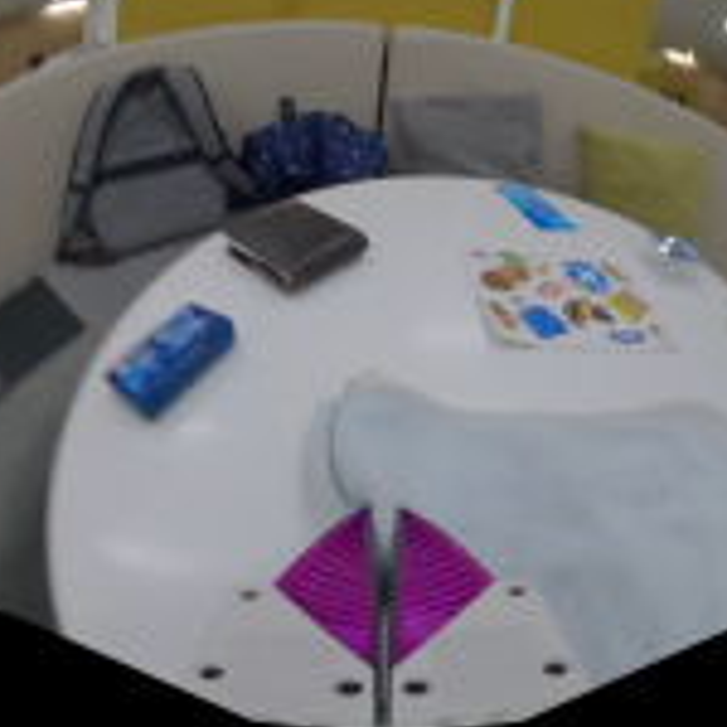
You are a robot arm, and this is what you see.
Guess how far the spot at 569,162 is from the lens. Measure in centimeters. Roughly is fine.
103 centimetres.
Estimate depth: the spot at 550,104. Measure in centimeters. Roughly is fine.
94 centimetres.
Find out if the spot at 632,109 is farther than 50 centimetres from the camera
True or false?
True.
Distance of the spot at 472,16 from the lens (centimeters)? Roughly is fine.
90 centimetres.
